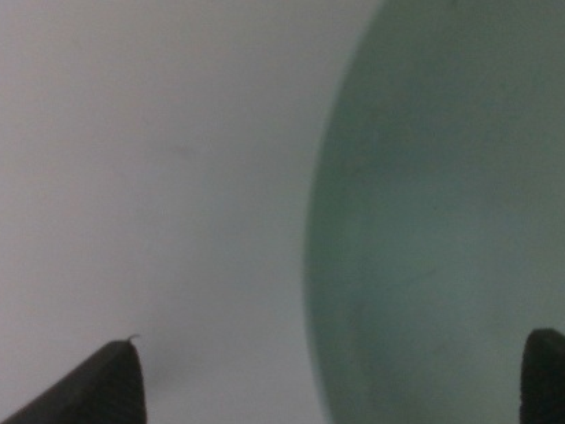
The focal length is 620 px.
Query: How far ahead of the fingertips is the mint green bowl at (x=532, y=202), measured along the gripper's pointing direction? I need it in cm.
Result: 3.5cm.
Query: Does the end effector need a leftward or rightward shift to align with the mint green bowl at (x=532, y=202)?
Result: Right.
